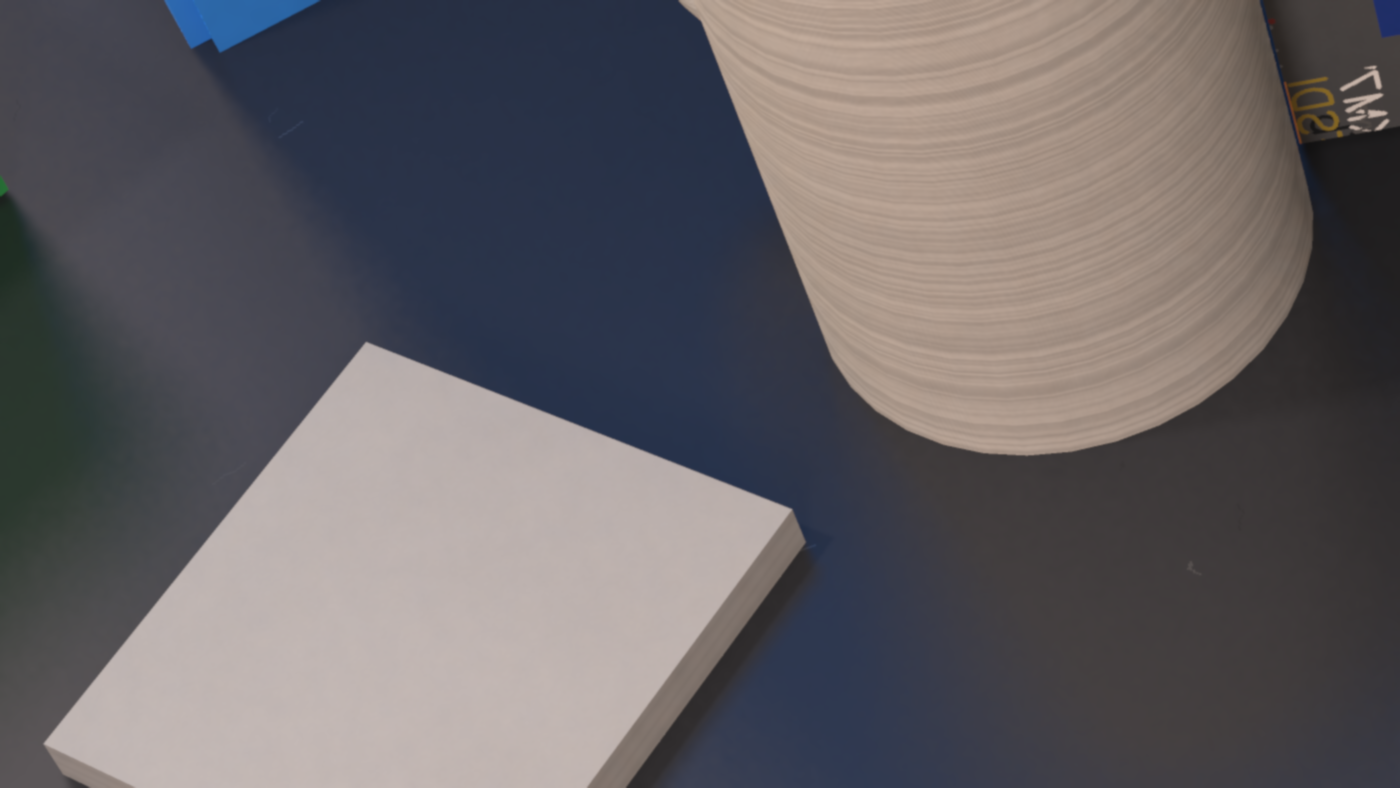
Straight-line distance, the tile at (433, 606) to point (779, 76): 0.093m.
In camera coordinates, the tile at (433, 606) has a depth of 0.637m.
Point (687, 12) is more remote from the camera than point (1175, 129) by 0.105m.
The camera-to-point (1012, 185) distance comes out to 0.595m.
